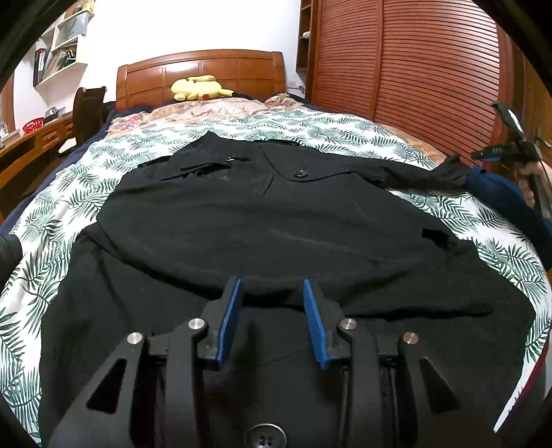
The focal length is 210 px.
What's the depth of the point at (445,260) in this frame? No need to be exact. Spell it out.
eighteen centimetres

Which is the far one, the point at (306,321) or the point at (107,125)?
the point at (107,125)

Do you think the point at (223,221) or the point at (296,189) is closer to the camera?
the point at (223,221)

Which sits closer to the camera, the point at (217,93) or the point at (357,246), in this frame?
the point at (357,246)

